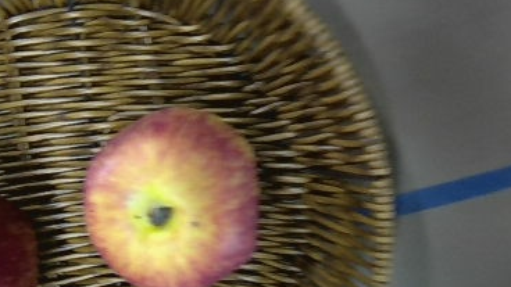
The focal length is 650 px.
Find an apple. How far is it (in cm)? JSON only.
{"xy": [171, 189], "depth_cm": 24.8}
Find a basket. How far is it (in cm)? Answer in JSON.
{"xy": [29, 24], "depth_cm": 29.5}
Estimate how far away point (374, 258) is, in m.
0.285
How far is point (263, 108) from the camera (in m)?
0.295
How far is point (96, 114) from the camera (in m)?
0.301
